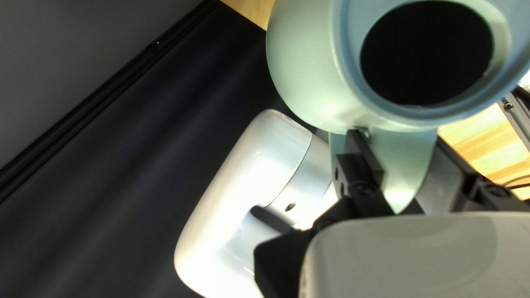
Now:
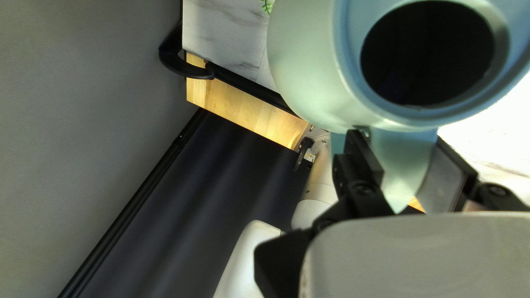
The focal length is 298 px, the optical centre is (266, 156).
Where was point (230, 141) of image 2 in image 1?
[221, 63]
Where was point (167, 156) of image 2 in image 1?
[136, 62]
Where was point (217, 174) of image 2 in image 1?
[201, 98]
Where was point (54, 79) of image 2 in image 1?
out of view
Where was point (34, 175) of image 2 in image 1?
out of view
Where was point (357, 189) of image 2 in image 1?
on the gripper
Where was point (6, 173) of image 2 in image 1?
out of view
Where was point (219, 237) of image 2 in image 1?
[195, 175]
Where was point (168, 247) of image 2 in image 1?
[123, 178]
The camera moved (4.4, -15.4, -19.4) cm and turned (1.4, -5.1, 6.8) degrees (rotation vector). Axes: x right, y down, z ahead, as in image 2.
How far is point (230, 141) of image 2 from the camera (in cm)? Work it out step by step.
Same point in image 1: (221, 63)
Lens distortion: small
Corrected for the turn = (221, 63) rotated by (-1.4, 5.1, -6.8) degrees = (238, 76)
Disparity in y = 76 - 141 = -65 px
Pixels from centre = 76 - 156 = -80 px
Depth = (focal length × move down - pixels from centre × move ahead) / disparity = (298 × (-15.4) - (-80) × (-19.4)) / (-65) = (-4589.2 - 1552) / (-65) = -6141.2 / (-65) = 94.5 cm
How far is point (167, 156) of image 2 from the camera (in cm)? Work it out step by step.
Same point in image 1: (136, 62)
Lens distortion: small
Corrected for the turn = (136, 62) rotated by (-1.4, 5.1, -6.8) degrees = (158, 87)
Disparity in y = 87 - 156 = -69 px
Pixels from centre = 87 - 156 = -69 px
Depth = (focal length × move down - pixels from centre × move ahead) / disparity = (298 × (-15.4) - (-69) × (-19.4)) / (-69) = (-4589.2 - 1338.6) / (-69) = -5927.8 / (-69) = 85.9 cm
